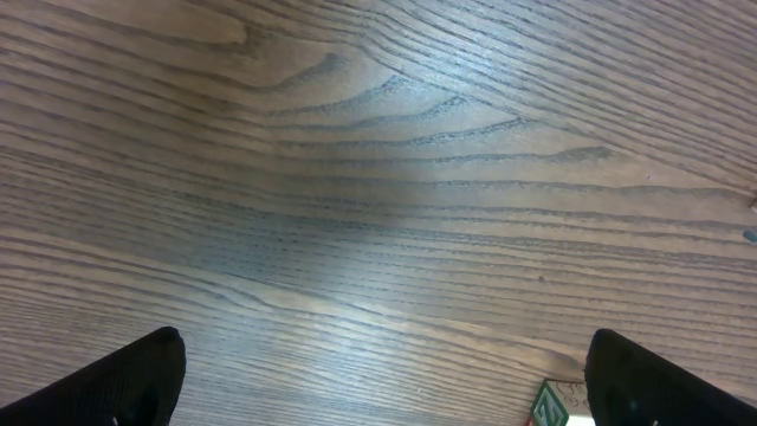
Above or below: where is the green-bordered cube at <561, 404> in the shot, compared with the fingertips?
Below.
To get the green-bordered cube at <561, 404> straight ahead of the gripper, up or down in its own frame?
Down.
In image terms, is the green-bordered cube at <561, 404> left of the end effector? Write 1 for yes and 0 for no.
0
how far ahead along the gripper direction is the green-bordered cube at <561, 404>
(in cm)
Approximately 9.0 cm.
